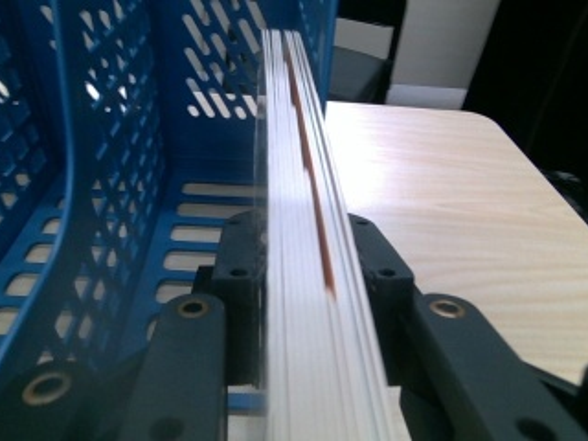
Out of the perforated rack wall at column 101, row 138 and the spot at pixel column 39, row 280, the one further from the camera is the perforated rack wall at column 101, row 138.
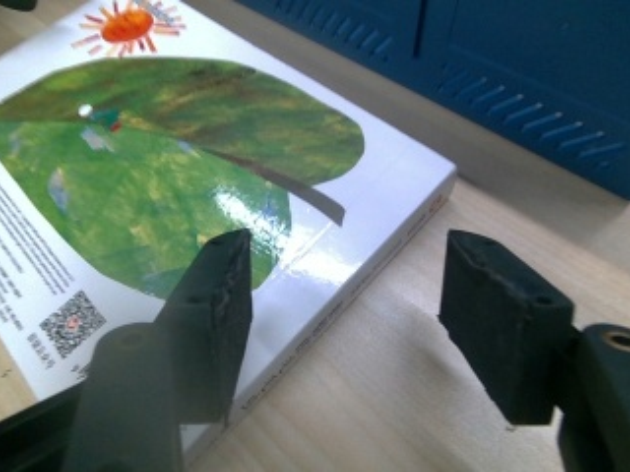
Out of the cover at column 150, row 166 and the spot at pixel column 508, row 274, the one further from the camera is the cover at column 150, row 166.
